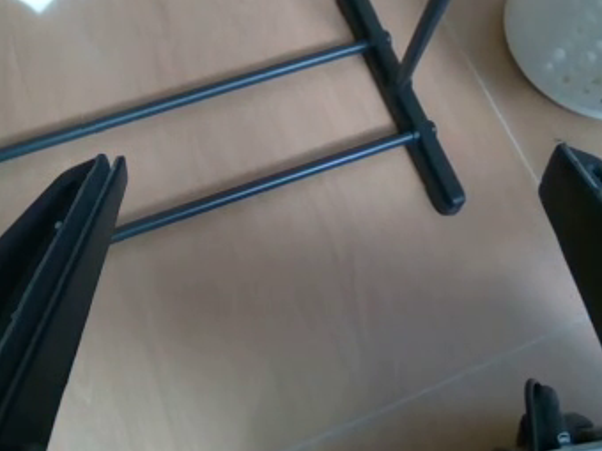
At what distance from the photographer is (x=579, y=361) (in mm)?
808

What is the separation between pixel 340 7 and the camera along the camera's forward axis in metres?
0.94

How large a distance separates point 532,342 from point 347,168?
0.35m

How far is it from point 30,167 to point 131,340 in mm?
295

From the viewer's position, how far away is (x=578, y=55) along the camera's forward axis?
0.79m

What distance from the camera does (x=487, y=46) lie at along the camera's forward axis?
944 millimetres

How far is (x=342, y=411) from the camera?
76.6 centimetres

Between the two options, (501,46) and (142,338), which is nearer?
(142,338)

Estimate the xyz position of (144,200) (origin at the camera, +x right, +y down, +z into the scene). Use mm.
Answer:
(-225, -36, 825)

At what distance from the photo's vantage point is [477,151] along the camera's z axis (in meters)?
0.89

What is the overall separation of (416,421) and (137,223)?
45.6 cm

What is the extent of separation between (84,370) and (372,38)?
0.64 meters

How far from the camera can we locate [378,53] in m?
0.89

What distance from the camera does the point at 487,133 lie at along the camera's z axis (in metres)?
0.90

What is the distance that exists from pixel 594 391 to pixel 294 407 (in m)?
0.41

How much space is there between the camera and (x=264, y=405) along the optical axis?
0.76m

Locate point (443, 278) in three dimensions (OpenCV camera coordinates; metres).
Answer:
(0.200, 0.074, 0.828)

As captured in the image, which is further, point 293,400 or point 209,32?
point 209,32

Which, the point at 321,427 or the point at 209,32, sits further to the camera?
the point at 209,32

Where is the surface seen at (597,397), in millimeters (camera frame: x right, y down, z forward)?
(398, 231, 797)

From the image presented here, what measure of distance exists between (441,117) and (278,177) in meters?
0.28
